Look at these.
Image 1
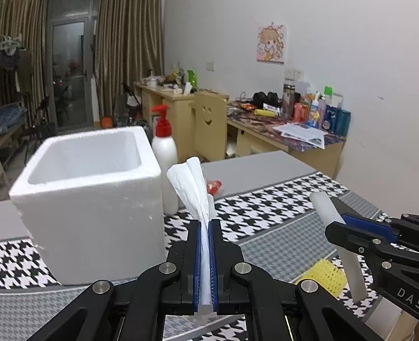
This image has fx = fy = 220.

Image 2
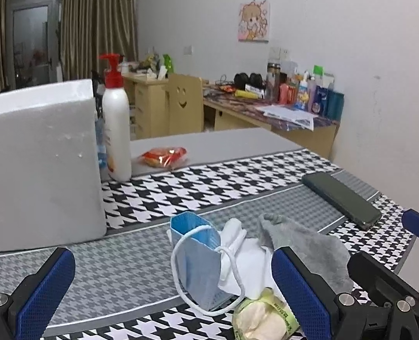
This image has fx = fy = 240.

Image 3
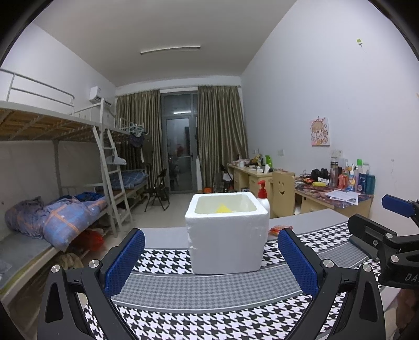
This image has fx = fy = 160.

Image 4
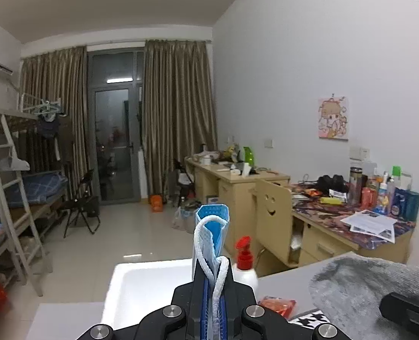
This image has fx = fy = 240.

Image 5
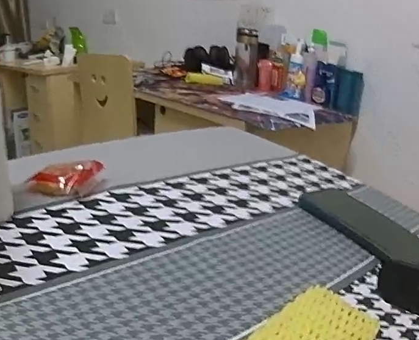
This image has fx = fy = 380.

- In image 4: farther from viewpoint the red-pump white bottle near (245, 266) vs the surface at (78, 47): the surface at (78, 47)
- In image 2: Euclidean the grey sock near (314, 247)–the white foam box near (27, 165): 26.9 centimeters
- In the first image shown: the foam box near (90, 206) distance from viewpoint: 18.9 centimeters
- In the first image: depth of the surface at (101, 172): 33.0 centimeters
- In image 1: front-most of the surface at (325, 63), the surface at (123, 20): the surface at (325, 63)
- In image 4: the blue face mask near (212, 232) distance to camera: 10.9 centimeters
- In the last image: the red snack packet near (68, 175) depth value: 37.5 centimeters
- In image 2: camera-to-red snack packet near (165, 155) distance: 41.3 centimeters
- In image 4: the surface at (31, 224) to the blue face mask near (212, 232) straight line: 213.5 centimeters
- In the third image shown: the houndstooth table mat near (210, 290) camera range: 29.3 centimeters
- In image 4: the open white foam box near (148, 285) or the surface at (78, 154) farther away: the surface at (78, 154)
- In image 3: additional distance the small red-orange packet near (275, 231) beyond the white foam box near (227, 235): 18.4 centimeters
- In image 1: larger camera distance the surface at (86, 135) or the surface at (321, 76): the surface at (321, 76)
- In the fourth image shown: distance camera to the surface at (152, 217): 312.3 centimeters
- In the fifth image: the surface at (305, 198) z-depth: 41.2 centimeters
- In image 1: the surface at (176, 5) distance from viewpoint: 256.4 centimeters
